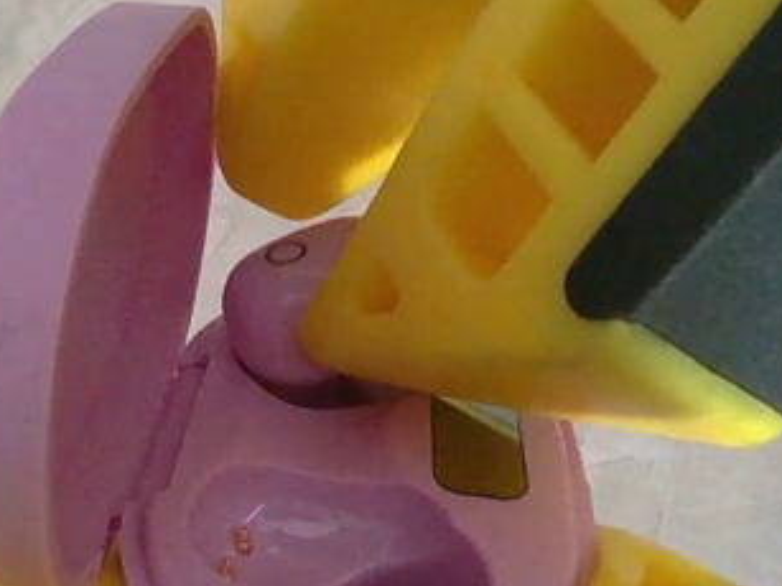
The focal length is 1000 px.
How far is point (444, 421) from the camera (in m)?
0.092
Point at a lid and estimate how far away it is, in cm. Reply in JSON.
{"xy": [72, 263], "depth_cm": 5.9}
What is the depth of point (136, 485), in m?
0.083
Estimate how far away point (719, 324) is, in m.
0.064
